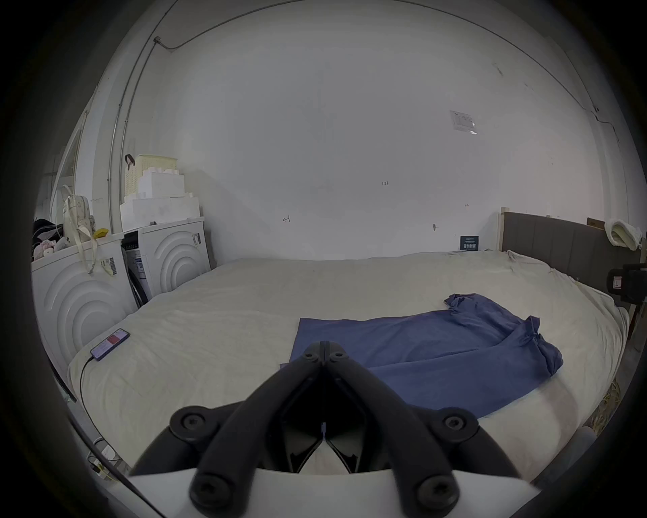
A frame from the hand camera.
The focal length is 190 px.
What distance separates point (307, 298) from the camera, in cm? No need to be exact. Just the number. 66
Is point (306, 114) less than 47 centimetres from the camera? No
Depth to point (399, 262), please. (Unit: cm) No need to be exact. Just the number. 102
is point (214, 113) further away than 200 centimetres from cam No
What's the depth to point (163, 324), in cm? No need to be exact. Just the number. 45
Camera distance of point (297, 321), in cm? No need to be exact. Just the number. 52
